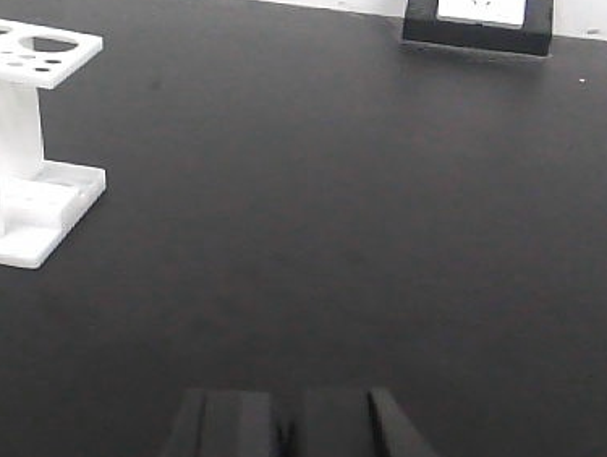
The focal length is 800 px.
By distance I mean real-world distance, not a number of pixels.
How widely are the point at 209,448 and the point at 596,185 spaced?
516 mm

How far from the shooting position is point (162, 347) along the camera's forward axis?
0.365m

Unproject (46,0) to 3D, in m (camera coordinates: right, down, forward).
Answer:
(-0.270, -0.238, 0.837)

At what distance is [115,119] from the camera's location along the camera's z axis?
1.914 ft

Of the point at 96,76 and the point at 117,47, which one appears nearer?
the point at 96,76

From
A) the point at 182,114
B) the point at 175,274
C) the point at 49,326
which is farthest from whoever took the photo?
the point at 182,114

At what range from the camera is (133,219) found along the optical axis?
460 mm

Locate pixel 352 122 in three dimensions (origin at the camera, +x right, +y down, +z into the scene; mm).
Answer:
(37, -81, 610)

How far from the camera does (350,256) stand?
451 millimetres

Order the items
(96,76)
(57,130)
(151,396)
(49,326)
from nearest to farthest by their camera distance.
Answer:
(151,396), (49,326), (57,130), (96,76)

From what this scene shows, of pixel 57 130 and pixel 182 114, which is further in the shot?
pixel 182 114

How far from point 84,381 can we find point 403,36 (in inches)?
23.41

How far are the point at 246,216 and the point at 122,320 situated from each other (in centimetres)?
12.0

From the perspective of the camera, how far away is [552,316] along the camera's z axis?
42.0 cm

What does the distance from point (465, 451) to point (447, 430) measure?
0.013 metres

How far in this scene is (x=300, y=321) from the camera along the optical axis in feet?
1.297

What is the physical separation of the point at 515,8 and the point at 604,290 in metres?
0.461

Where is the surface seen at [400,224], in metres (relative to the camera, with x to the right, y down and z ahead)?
(0.059, -0.002, 0.489)

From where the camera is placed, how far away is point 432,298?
424 mm

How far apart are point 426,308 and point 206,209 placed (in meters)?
0.146

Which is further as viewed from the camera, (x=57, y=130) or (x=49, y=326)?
(x=57, y=130)

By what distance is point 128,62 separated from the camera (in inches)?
27.12

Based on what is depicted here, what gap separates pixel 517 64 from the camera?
768mm
